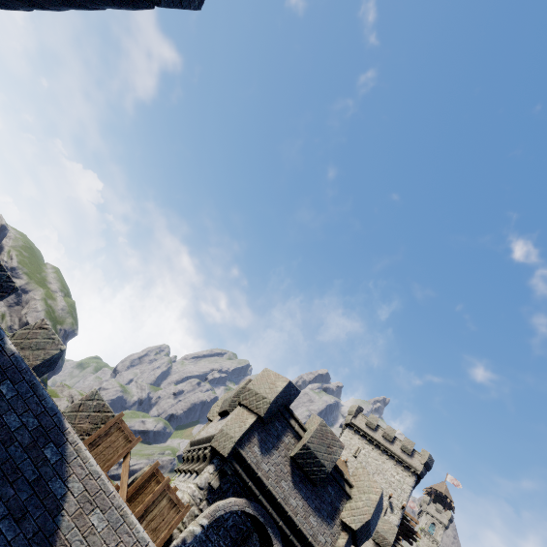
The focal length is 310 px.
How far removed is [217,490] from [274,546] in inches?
99.6

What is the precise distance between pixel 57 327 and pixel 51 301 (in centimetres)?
758

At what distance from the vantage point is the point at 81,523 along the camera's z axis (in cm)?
549

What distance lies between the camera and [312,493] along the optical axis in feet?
37.2

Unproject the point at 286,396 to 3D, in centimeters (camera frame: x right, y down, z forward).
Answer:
(50, 491, 1247)

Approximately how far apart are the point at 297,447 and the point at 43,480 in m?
8.41

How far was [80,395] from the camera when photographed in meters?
63.4

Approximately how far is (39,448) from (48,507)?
99 centimetres

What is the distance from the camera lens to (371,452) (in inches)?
1646

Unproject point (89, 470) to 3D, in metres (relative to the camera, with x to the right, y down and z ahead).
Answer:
(-3.47, 3.70, 5.87)

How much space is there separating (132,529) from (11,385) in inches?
139

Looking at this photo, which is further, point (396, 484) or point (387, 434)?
point (387, 434)

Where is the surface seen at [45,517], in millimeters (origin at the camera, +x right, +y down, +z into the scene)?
(-3912, 4171, 5331)

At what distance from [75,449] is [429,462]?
4699 cm

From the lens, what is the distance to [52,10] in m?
10.5

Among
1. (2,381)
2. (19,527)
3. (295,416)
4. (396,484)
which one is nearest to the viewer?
(19,527)

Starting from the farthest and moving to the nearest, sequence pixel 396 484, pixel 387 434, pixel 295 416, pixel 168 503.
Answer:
pixel 387 434
pixel 396 484
pixel 295 416
pixel 168 503

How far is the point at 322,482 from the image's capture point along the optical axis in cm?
1169

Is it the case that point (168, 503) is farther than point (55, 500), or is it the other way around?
point (168, 503)

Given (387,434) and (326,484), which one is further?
(387,434)

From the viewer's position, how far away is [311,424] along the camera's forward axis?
12.6 meters

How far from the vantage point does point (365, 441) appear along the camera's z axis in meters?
42.7

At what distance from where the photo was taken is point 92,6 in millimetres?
8061
